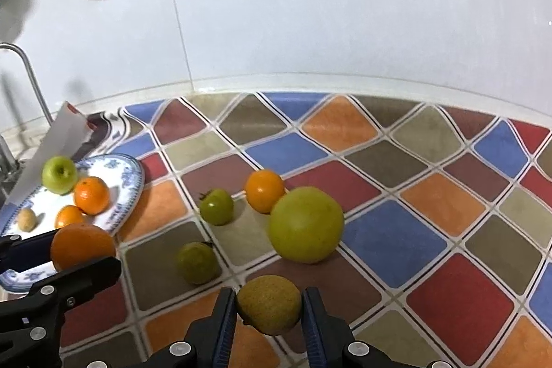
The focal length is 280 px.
**Question:** Dragging a cursor across the photo from the right edge to the left edge, which would it pass first, the small yellow fruit at (x=270, y=304) or the green apple at (x=58, y=173)?
**Answer:** The small yellow fruit

**Question:** To avoid crossing, the arm entering from the image's right edge should take which object, the green apple at (x=58, y=173) or the small yellow fruit at (x=270, y=304)?
**Answer:** The small yellow fruit

**Question:** If the small yellow fruit at (x=270, y=304) and the green apple at (x=58, y=173) swapped places, would the small yellow fruit at (x=270, y=304) look bigger to the camera afterward?
**Answer:** No

